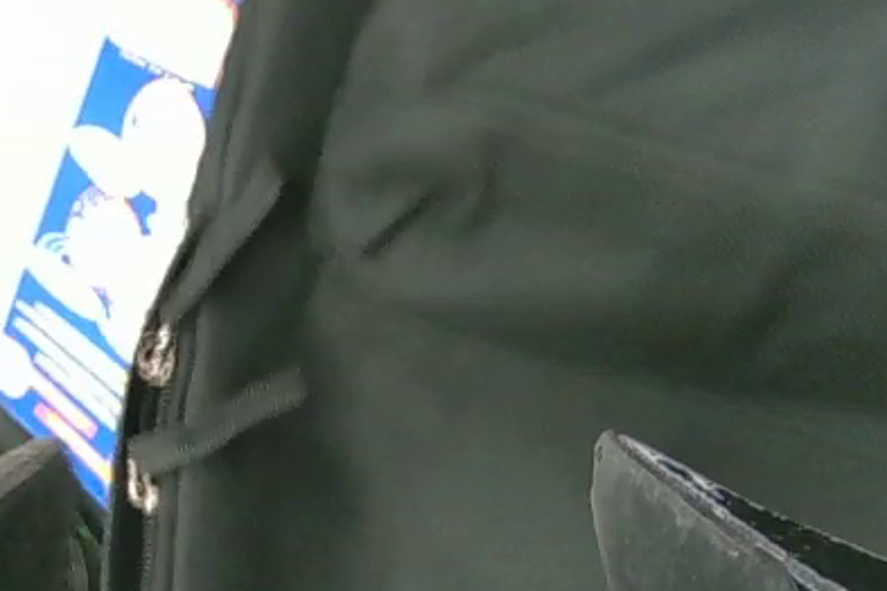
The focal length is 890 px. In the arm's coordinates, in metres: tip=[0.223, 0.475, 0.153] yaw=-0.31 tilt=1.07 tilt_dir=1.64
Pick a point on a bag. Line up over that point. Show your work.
Bag: at (630, 120)
Where the gripper would land: (535, 445)
Offset right in the image ≈ 0.036 m
Offset up in the image ≈ 0.067 m
Image right, in the arm's axes = (cos(yaw), sin(yaw)) = (cos(-0.31), sin(-0.31)) = (0.952, -0.305)
Image up, in the arm's axes = (-sin(yaw), cos(yaw)) = (0.305, 0.952)
Move = offset right * image right + offset up * image up = 0.036 * (0.952, -0.305) + 0.067 * (0.305, 0.952) = (0.055, 0.053) m
Goal = tip + move = (0.223, 0.475) + (0.055, 0.053) = (0.278, 0.528) m
Distance to move = sqrt(0.055^2 + 0.053^2) = 0.076 m
Lined up to begin with (within 0.02 m)? 0.076 >= 0.02, so no
